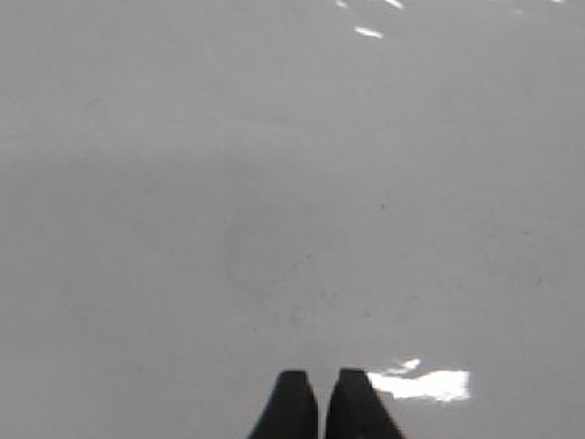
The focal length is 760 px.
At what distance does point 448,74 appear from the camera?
178 mm

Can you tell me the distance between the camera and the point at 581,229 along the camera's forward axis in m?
0.172

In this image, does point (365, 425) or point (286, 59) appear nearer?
point (365, 425)

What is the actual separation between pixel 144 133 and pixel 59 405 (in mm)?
63

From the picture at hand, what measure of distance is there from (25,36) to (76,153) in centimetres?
3.1

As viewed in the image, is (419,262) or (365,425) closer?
(365,425)

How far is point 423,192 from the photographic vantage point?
6.97 inches

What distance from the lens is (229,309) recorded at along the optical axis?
0.573ft

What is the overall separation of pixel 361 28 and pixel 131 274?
79mm

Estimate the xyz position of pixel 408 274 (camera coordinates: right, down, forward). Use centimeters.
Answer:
(2.7, 1.3, 17.5)

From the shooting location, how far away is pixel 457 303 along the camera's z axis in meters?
0.174

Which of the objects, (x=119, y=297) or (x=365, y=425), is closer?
(x=365, y=425)

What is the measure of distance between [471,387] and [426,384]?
0.40 inches

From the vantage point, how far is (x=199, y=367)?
0.565 feet

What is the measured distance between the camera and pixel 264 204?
17.8 centimetres

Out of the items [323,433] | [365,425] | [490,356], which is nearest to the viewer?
[365,425]

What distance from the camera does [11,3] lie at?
18.3cm

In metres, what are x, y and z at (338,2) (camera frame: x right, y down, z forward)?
(0.011, -0.052, 0.182)

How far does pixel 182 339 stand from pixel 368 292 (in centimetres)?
4.3

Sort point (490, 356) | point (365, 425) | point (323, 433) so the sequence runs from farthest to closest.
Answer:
point (490, 356) → point (323, 433) → point (365, 425)

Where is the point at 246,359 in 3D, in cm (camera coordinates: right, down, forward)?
(-1.0, 3.1, 17.2)

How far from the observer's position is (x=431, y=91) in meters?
0.178

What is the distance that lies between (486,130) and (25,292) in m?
0.112
